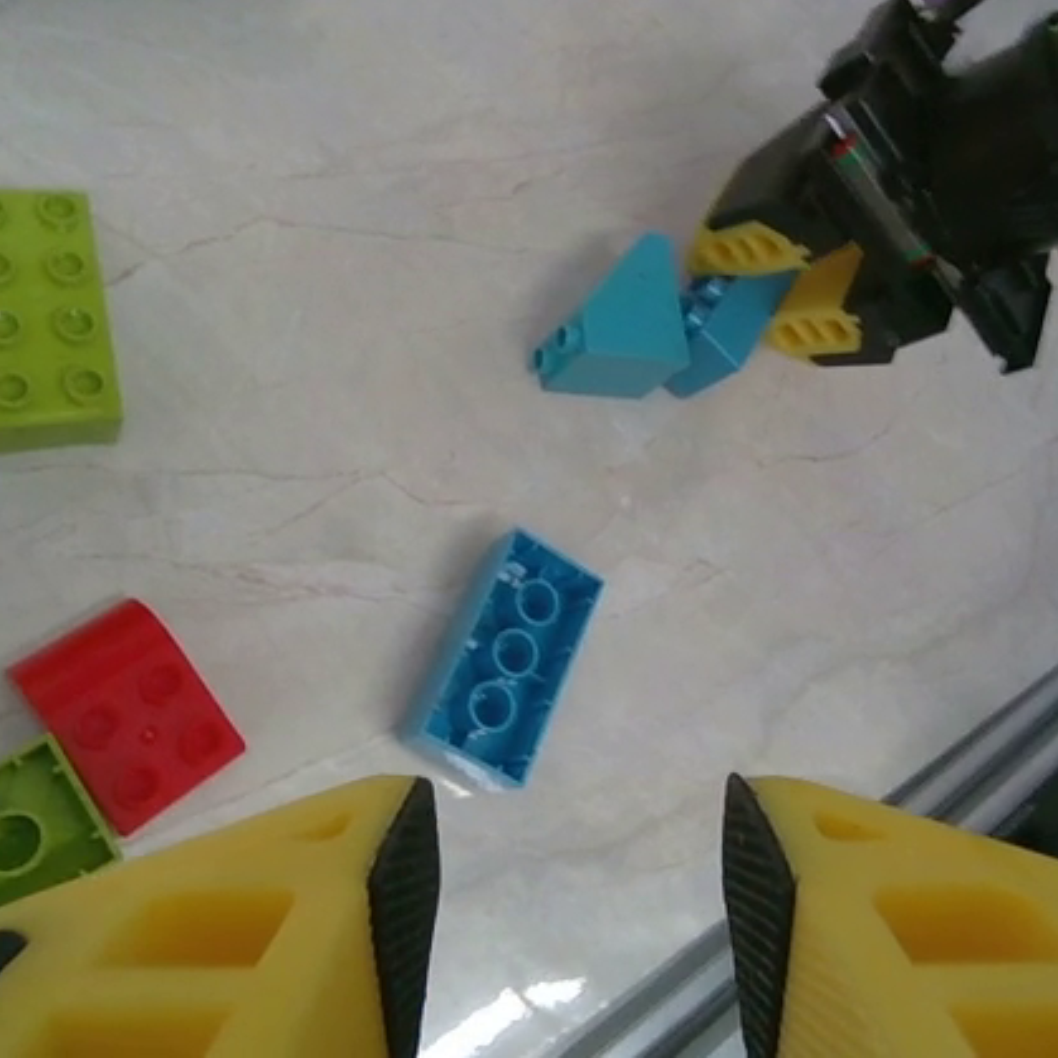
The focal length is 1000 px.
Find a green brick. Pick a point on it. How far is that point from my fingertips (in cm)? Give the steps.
Where the fingertips would meet: at (582, 830), depth ≈ 9.3 cm
Green brick: at (41, 357), depth ≈ 23.7 cm
Ahead = object depth − fingertip depth = 23.7 − 9.3 = 14.4 cm
Right of the fingertips ≈ -12.9 cm
Down from the fingertips ≈ -5.9 cm
Straight-line distance = √(ahead² + right² + down²) = √(14.4² + (-12.9)² + (-5.9)²) = 20.2 cm
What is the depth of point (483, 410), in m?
0.313
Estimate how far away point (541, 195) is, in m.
0.356
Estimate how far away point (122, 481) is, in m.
0.254
